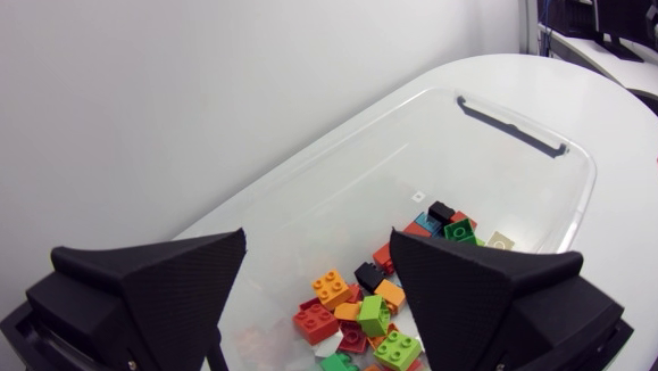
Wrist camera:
> Looking from the camera, how much further away is the surface at [216, 186] than the surface at [255, 252]?
26.5 centimeters
> How far off is the surface at [509, 132] from whoever took this picture?
18.8 centimeters
> Identify whichever of the surface at [414, 252] and the surface at [502, 0] lies farther from the camera.
the surface at [502, 0]
> Now find how far the surface at [509, 132] is from the surface at [502, 0].
117.7 centimeters
> Is the surface at [439, 81] at less than 80 centimeters from the camera? (Y/N)
Y
> Estimate how far the surface at [234, 73] lies from the surface at [414, 252] in the physical scene.
42.3 centimeters
